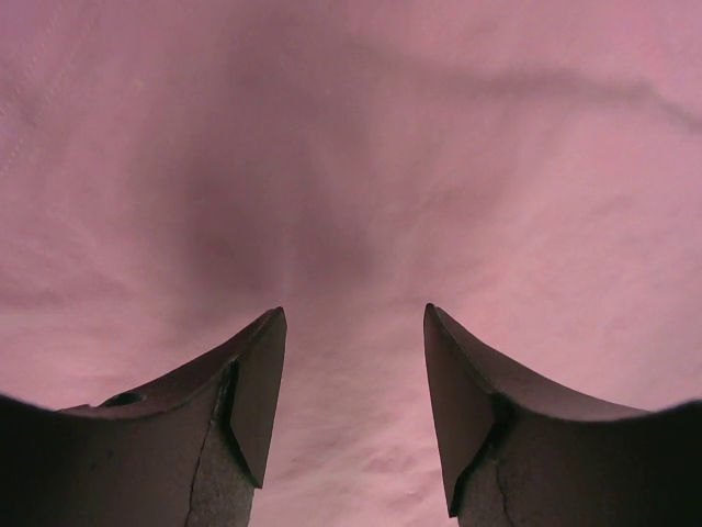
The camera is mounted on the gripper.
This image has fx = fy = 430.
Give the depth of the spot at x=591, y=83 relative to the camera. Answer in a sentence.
Seen from the camera, the spot at x=591, y=83 lies at a depth of 178 mm.
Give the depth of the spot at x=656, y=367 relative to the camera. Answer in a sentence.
Seen from the camera, the spot at x=656, y=367 lies at a depth of 266 mm.
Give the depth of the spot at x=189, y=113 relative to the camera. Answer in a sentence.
Seen from the camera, the spot at x=189, y=113 lies at a depth of 131 mm.
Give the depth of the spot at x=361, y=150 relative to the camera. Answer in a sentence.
Seen from the camera, the spot at x=361, y=150 lies at a depth of 154 mm.
